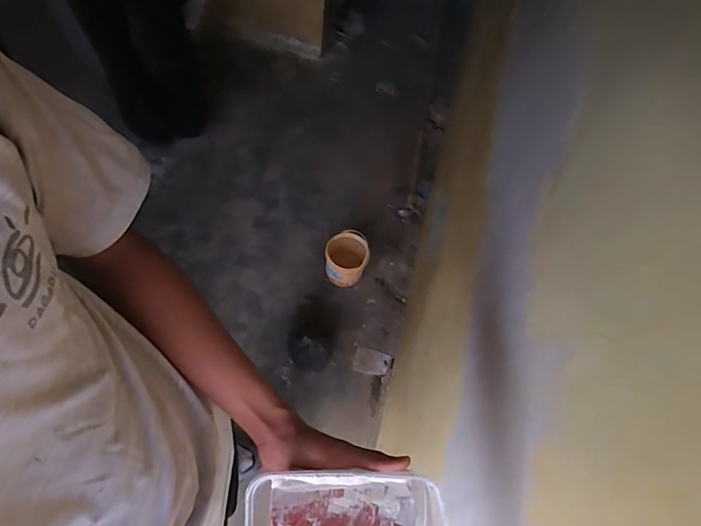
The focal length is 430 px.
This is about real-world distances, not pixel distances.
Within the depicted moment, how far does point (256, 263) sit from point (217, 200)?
283mm

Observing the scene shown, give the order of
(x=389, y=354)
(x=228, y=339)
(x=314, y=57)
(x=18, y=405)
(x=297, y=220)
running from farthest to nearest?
(x=314, y=57), (x=297, y=220), (x=389, y=354), (x=228, y=339), (x=18, y=405)

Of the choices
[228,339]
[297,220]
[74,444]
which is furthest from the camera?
[297,220]

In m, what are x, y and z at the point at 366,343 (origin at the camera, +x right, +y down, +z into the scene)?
(0.056, 0.282, 1.509)

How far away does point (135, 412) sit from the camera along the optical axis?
13.19 inches

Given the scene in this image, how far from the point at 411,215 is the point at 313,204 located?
1.304 feet

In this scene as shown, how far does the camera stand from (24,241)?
222 mm

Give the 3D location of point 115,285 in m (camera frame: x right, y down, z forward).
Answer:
(-0.211, 0.020, 0.382)

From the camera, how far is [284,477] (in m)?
0.371

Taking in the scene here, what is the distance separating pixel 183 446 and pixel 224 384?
64 mm

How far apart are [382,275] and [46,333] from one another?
1425 mm

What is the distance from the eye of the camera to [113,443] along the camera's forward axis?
1.006 ft

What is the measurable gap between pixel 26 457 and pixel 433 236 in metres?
1.500

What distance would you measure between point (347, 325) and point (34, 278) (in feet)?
4.347

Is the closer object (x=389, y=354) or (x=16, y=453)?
(x=16, y=453)

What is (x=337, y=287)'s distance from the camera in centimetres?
157.2

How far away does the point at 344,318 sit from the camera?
1.535 metres

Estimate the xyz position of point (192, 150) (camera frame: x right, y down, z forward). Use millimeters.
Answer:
(-609, -433, 1639)

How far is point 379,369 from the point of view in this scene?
1.444 metres

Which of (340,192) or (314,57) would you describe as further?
(314,57)

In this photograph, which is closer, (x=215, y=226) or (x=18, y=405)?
(x=18, y=405)

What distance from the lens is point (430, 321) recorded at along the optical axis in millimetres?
1252

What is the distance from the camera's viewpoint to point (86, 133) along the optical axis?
31.0 cm
